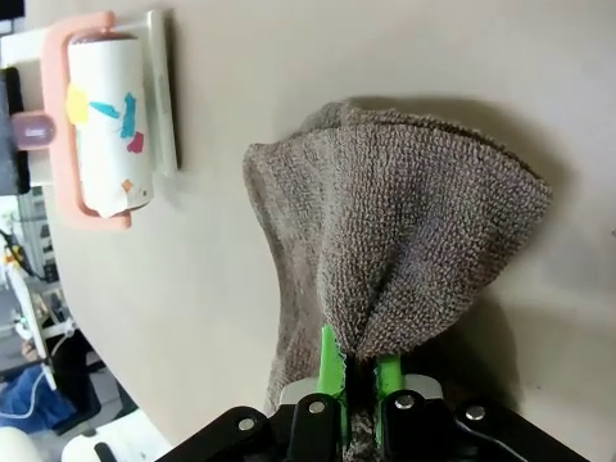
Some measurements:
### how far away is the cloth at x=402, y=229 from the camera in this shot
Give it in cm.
Approximately 12.8 centimetres.

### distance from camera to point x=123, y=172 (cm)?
Close to 24.7 centimetres.

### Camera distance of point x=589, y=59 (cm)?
Around 11.0 centimetres.

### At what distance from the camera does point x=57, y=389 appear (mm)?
Close to 2044 millimetres.

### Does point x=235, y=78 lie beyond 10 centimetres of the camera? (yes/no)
Yes.

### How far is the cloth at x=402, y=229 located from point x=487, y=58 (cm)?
Approximately 6.1 centimetres.

